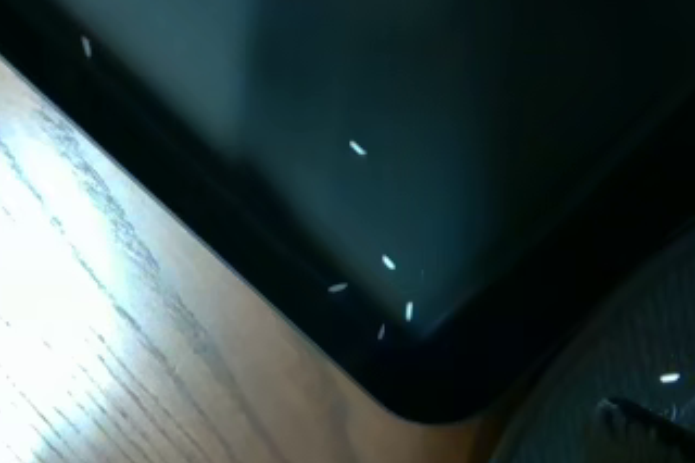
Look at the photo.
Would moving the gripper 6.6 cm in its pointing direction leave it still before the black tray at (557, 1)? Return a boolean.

True

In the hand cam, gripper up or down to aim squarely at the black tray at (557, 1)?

Up.

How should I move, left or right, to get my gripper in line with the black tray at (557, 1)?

Right.

